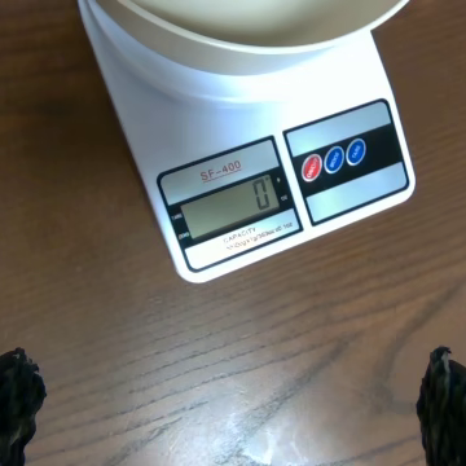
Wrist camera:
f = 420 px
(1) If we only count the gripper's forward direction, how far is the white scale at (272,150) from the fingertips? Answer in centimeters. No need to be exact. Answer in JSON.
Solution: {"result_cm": 15}
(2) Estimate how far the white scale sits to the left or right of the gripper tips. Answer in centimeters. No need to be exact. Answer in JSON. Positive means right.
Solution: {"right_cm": 2}
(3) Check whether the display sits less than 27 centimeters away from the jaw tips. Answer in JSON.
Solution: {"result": true}
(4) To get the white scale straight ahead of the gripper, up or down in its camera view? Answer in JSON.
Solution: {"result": "up"}
